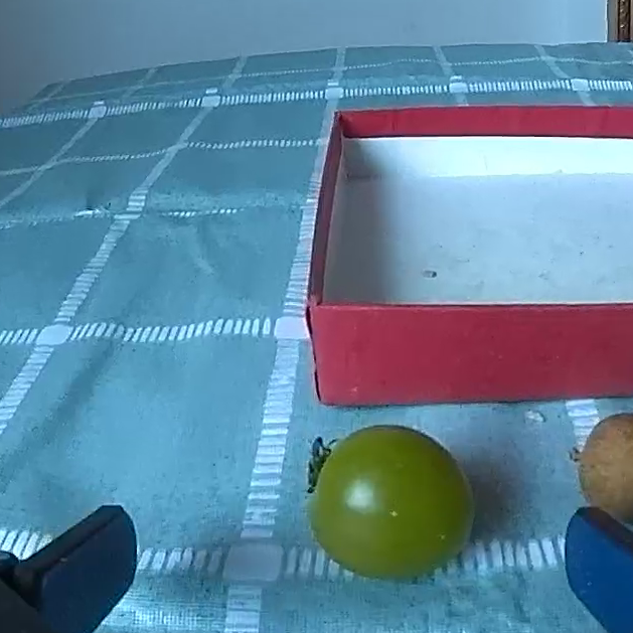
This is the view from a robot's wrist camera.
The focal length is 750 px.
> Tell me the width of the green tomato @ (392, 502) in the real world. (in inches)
around 1.4 in
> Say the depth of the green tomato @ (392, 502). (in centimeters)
around 14.8 cm
